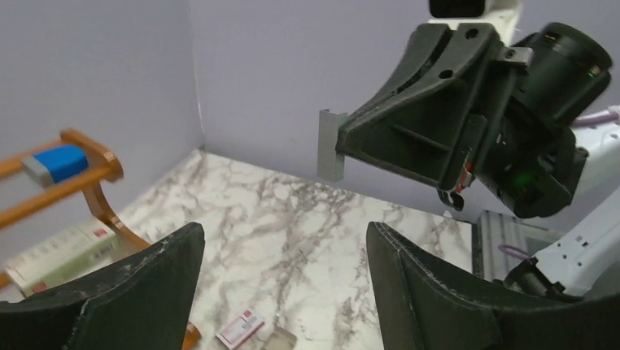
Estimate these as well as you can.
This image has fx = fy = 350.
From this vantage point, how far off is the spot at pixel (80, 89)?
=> 58.4 cm
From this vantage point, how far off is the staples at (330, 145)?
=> 18.1 cm
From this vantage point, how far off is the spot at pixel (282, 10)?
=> 73.2 cm
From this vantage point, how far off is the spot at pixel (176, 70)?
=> 80.8 cm
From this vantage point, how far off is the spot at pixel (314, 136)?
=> 86.7 cm
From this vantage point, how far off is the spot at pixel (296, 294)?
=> 61.0 cm
